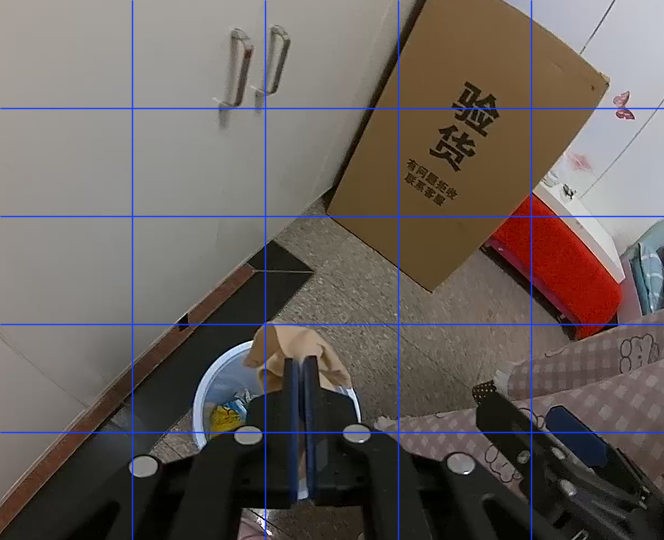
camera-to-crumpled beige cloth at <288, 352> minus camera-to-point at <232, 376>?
-0.407m
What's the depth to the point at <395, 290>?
1.016m
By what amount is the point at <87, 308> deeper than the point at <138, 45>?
0.153m
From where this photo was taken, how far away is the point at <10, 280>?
0.206m
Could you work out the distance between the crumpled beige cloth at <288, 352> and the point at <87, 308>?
0.369m
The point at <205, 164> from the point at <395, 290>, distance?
0.738m
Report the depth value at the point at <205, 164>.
0.405m
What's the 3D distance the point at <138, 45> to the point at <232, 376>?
0.504m
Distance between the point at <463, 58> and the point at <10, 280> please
0.867m
